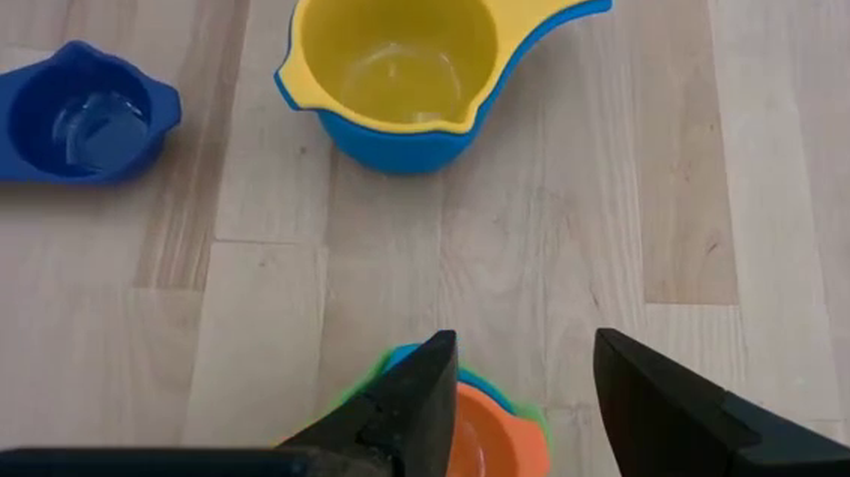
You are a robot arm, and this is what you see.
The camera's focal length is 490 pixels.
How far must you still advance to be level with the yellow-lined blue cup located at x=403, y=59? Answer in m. 0.140 m
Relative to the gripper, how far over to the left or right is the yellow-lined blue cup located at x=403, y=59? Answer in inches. left: 1.7 in
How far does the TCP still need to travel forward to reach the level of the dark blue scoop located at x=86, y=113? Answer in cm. 10.5 cm
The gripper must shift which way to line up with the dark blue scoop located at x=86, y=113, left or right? left
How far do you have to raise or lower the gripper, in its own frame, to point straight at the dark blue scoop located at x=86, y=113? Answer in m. up: 0.046 m
